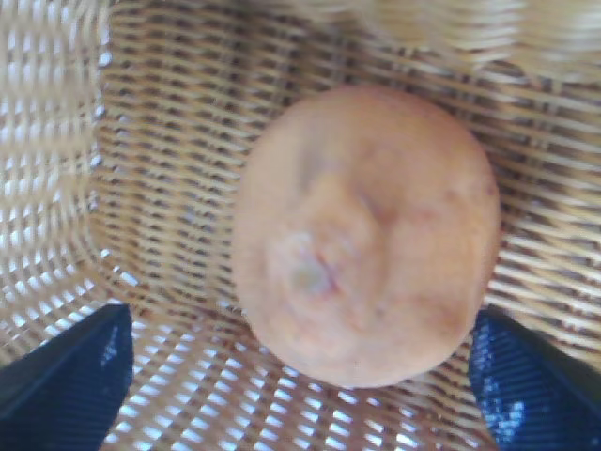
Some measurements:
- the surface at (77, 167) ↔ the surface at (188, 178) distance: 0.048 meters
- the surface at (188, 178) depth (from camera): 0.190 meters
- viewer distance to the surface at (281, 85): 0.167 meters
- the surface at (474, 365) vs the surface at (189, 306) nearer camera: The surface at (474, 365)
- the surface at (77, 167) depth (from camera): 0.199 meters
